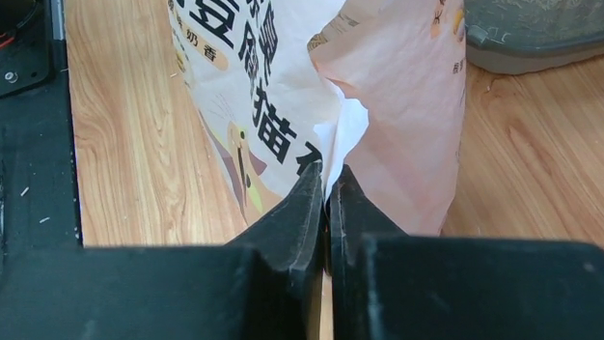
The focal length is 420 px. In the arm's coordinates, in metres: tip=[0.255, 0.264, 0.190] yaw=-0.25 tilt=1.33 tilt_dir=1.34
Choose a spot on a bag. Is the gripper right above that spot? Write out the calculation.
Bag: pixel (316, 24)
Spot straight below the gripper: (342, 254)
Gap right in the image ≈ 0.009 m (as if seen from straight overhead; perspective puts the point's pixel left of the landing spot)
Gap up in the image ≈ 0.024 m
Image right, in the arm's axes = (cos(yaw), sin(yaw)) = (cos(-0.25), sin(-0.25)) = (0.969, -0.247)
Image up, in the arm's axes = (-sin(yaw), cos(yaw)) = (0.247, 0.969)
Move = gap right × image right + gap up × image up = 0.009 × (0.969, -0.247) + 0.024 × (0.247, 0.969) = (0.015, 0.021) m
New position = tip + move = (0.255, 0.264) + (0.015, 0.021) = (0.270, 0.285) m
Length of the move = √(0.015² + 0.021²) = 0.026 m
Lined up (within 0.02 m)? 0.026 ≥ 0.02, so no
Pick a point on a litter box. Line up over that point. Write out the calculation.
Litter box: pixel (563, 2)
Spot straight below the gripper: (342, 254)
Gap right in the image ≈ 0.148 m
Gap up in the image ≈ 0.133 m
Image right, in the arm's axes = (cos(yaw), sin(yaw)) = (cos(-0.25), sin(-0.25)) = (0.969, -0.247)
Image up, in the arm's axes = (-sin(yaw), cos(yaw)) = (0.247, 0.969)
Move = gap right × image right + gap up × image up = 0.148 × (0.969, -0.247) + 0.133 × (0.247, 0.969) = (0.176, 0.092) m
New position = tip + move = (0.255, 0.264) + (0.176, 0.092) = (0.431, 0.356) m
Length of the move = √(0.176² + 0.092²) = 0.199 m
Already lined up (within 0.02 m)? 0.199 ≥ 0.02, so no
